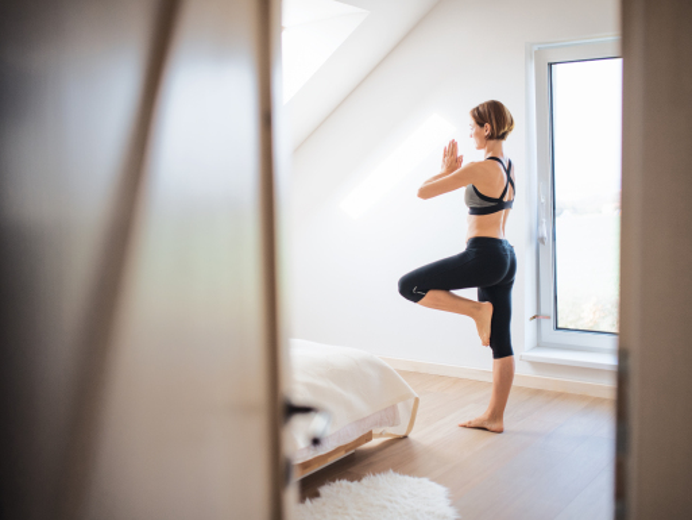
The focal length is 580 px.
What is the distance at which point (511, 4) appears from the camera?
344 cm

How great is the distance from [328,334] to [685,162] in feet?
12.5

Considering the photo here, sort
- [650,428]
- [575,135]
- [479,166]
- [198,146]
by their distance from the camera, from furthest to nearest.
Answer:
[575,135] > [479,166] > [198,146] > [650,428]

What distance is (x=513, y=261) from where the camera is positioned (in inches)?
109

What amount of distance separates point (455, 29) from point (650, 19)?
3.26m

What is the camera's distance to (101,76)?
0.78 m

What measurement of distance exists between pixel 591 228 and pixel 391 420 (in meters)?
1.80

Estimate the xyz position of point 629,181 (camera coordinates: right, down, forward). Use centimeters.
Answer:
(33, -9, 68)

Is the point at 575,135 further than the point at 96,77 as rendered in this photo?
Yes

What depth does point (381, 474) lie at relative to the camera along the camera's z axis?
7.36 ft

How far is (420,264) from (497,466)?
5.69 feet

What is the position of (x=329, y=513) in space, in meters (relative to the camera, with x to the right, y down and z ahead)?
(-0.05, 0.84, 1.91)

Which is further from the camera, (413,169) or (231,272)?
(413,169)

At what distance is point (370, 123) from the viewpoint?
406 centimetres

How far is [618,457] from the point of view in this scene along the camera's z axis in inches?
27.4

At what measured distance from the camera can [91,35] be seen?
77 cm

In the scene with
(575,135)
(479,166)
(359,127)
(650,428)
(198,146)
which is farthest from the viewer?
(359,127)

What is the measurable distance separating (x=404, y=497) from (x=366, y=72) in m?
2.90

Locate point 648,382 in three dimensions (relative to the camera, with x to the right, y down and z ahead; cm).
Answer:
(35, 14, 68)

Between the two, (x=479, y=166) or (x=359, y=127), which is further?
(x=359, y=127)

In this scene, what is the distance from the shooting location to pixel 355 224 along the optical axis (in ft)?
13.7

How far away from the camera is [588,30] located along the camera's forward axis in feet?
10.5

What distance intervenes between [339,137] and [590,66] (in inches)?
67.3
